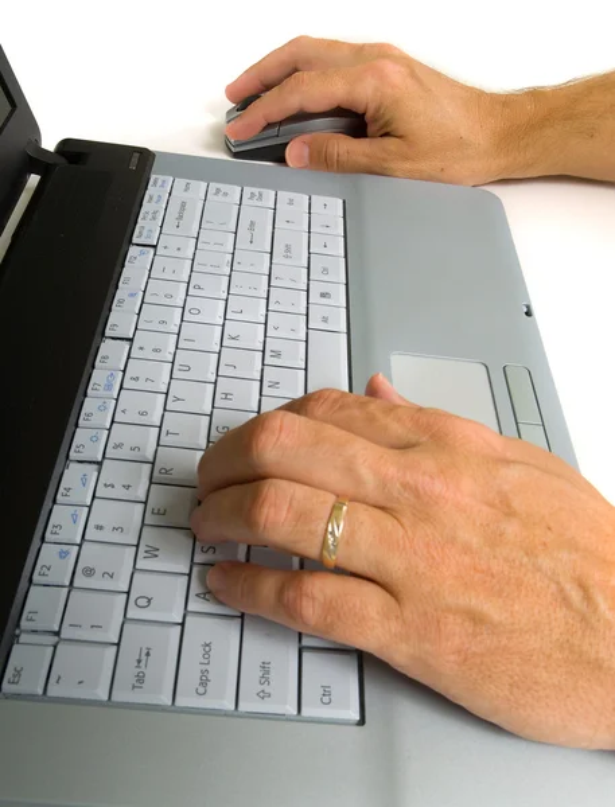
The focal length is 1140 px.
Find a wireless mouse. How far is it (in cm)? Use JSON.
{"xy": [291, 131], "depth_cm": 59.2}
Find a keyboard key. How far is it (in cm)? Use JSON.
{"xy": [209, 662], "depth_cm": 37.6}
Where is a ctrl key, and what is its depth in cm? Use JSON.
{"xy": [330, 685], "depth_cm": 37.5}
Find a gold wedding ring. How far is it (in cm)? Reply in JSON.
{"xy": [334, 533], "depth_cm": 37.6}
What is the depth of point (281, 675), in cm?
37.5
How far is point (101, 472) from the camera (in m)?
0.420
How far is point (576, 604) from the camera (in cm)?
38.5
